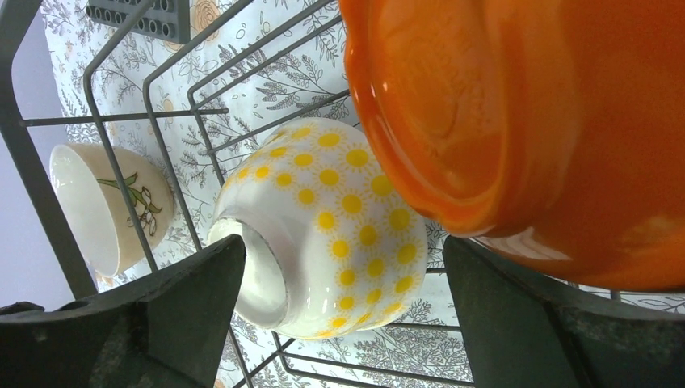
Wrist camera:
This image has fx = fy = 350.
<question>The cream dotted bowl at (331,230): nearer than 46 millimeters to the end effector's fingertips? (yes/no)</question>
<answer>yes</answer>
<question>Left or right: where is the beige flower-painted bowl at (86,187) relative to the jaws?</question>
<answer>left</answer>
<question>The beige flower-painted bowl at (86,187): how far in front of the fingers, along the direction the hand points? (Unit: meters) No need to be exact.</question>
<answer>~0.11 meters</answer>
